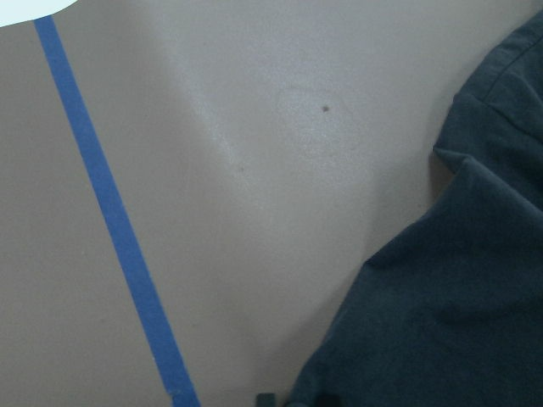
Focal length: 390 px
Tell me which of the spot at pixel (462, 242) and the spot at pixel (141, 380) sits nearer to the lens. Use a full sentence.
Of the spot at pixel (462, 242) and the spot at pixel (141, 380), the camera is closer to the spot at pixel (141, 380).

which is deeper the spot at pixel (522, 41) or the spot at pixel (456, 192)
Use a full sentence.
Given the spot at pixel (522, 41) and the spot at pixel (456, 192), the farther one from the lens is the spot at pixel (522, 41).

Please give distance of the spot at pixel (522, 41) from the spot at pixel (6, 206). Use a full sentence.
In the real scene, the spot at pixel (522, 41) and the spot at pixel (6, 206) are separated by 31.8 centimeters, point to point.

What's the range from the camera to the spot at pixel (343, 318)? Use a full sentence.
In this image, the depth of the spot at pixel (343, 318) is roughly 17.9 centimeters.

